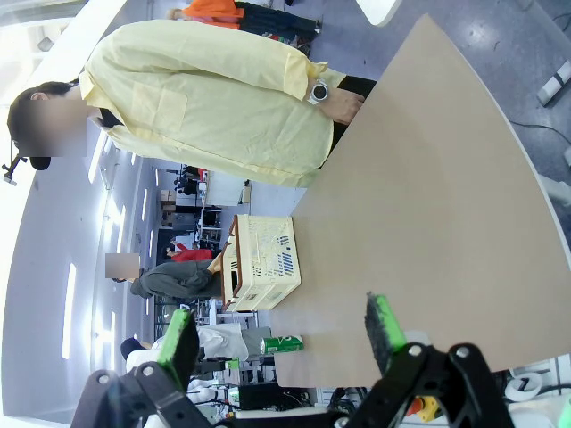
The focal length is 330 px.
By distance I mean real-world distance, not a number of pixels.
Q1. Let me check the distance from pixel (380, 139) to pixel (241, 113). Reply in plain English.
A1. Roughly 324 mm in a straight line.

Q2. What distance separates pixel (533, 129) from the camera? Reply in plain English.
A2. 819 mm from the camera.

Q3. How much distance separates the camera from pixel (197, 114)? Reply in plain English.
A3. Depth: 712 mm.

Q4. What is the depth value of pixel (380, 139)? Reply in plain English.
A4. It's about 640 mm away.

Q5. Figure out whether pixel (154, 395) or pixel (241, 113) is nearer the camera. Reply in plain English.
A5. Pixel (154, 395) is the nearer one.

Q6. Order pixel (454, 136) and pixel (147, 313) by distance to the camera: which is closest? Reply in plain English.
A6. Pixel (454, 136) is in front.

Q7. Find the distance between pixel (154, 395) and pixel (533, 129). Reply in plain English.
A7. Estimated: 1206 mm.

